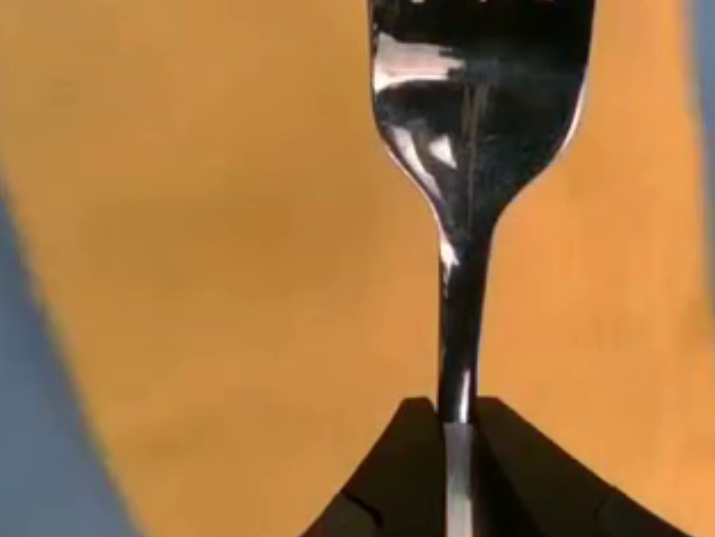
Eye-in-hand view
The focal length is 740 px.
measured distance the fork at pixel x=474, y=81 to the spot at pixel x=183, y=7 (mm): 46
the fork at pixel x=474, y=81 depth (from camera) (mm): 92
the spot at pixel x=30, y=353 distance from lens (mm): 113
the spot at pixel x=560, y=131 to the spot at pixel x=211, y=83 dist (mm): 53
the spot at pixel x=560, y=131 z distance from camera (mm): 93
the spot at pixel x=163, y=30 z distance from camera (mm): 109
